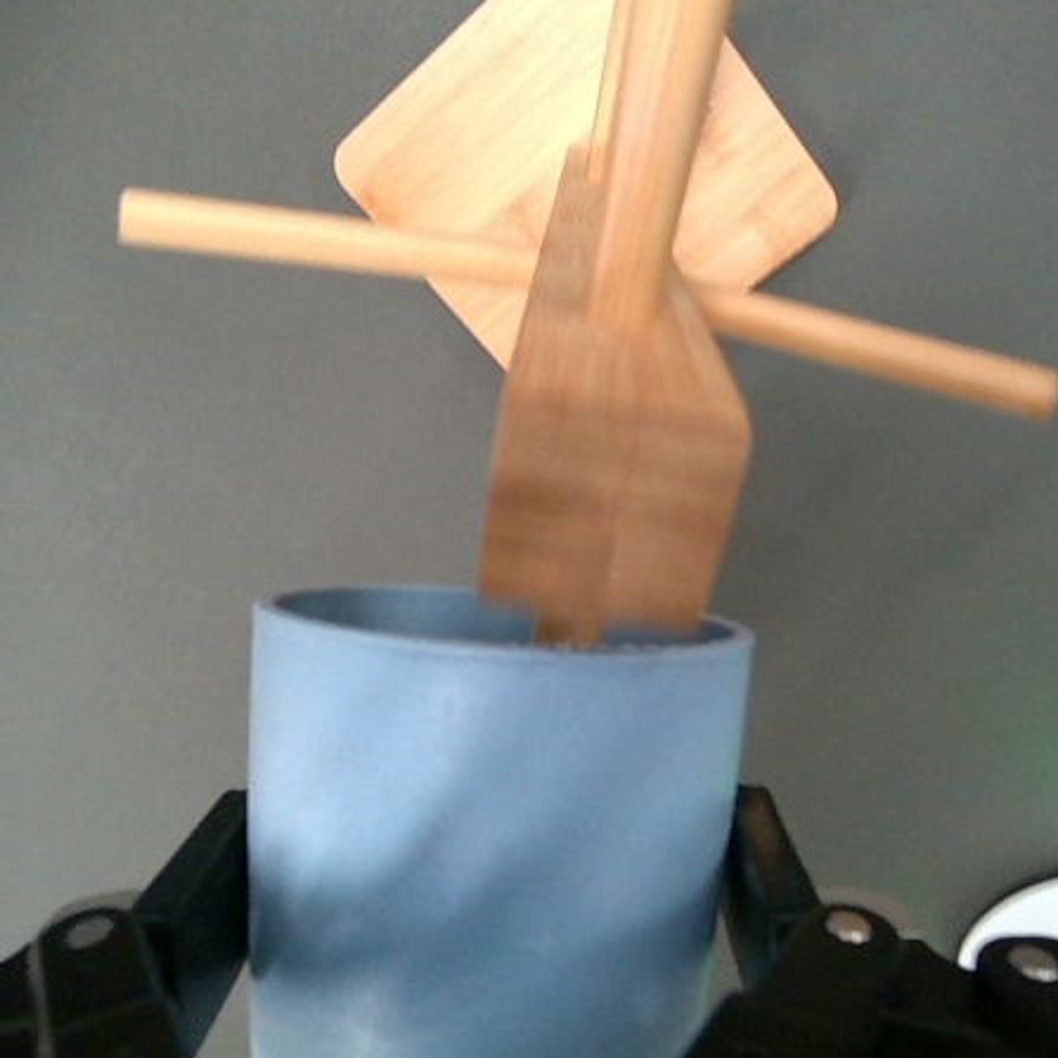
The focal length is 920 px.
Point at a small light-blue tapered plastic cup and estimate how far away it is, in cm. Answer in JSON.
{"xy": [491, 815], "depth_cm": 10.5}
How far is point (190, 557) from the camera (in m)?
0.499
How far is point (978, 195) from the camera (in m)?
0.407
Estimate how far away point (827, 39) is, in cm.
38.3
